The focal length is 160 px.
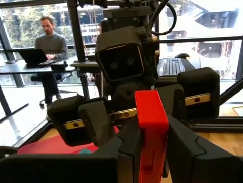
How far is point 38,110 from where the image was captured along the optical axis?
9.169 feet

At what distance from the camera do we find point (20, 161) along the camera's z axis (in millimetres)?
37

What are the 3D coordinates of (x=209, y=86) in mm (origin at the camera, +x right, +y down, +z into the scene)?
(93, -5, 165)

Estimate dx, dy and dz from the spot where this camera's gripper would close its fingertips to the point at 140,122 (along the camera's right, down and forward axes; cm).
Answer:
(-1.0, -0.3, -2.0)

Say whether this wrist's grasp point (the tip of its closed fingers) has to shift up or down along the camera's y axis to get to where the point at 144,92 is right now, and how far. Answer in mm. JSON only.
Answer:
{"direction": "up", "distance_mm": 19}

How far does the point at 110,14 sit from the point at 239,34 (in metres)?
3.57

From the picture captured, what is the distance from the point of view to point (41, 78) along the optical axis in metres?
2.51

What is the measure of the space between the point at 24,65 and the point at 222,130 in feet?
7.79

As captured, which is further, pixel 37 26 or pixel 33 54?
pixel 37 26

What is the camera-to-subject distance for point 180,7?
292.5cm

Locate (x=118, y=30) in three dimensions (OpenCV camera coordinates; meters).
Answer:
(-0.003, -0.066, 0.179)

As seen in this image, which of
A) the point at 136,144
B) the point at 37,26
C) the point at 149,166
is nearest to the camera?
the point at 136,144

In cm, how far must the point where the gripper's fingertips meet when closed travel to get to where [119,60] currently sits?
8.8

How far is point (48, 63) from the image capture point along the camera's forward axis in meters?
2.10

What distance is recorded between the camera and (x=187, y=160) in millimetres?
59

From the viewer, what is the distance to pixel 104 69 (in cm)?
18.0

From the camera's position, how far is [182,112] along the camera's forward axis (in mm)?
161

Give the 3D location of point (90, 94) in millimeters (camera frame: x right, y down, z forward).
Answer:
(-430, 40, 2348)

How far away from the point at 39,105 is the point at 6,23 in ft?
6.13

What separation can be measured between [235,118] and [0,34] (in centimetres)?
433.4

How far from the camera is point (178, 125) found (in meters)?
0.09

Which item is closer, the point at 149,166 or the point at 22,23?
the point at 149,166

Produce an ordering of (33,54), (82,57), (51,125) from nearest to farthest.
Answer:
1. (51,125)
2. (82,57)
3. (33,54)

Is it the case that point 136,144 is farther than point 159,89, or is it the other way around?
point 159,89

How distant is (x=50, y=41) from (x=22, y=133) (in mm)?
1490

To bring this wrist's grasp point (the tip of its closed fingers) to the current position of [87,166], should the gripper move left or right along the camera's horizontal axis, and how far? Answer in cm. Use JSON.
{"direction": "left", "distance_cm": 2.7}

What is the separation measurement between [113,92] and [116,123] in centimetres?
3.7
